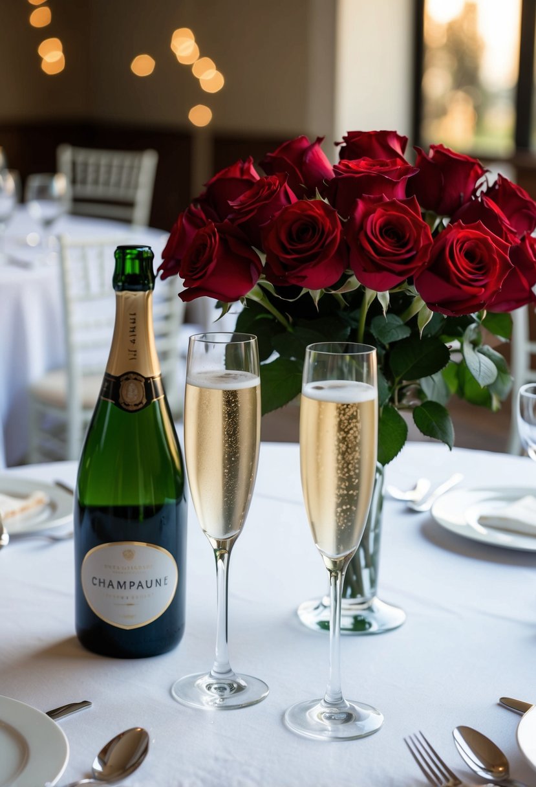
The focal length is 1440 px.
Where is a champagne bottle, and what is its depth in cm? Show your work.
Position in the image: (130, 488)
Edges: (127, 655), (134, 246)
Size in the image = √((134 - 127)² + (655 - 246)²) = 409 px
True size ≈ 31.4 cm
Distance = focal length · true size / size in the image = 1440 · 31.4 / 409 = 110.6 cm
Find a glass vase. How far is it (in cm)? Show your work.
Position in the image: (359, 584)
Edges: (346, 633), (383, 467)
Size in the image = √((383 - 346)² + (633 - 467)²) = 170 px
True size ≈ 13.8 cm
Distance = focal length · true size / size in the image = 1440 · 13.8 / 170 = 116.9 cm
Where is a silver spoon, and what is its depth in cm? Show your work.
Position in the image: (436, 494)
Edges: (412, 510), (461, 474)
Size in the image = √((461 - 412)² + (510 - 474)²) = 61 px
True size ≈ 6.0 cm
Distance = focal length · true size / size in the image = 1440 · 6.0 / 61 = 141.6 cm
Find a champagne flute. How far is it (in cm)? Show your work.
Position in the image: (338, 503)
Edges: (332, 739), (341, 342)
Size in the image = √((341 - 332)² + (739 - 342)²) = 397 px
True size ≈ 26.9 cm
Distance = focal length · true size / size in the image = 1440 · 26.9 / 397 = 97.6 cm
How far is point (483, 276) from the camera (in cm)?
104.0
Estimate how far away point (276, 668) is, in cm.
109.1
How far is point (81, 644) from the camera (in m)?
1.112
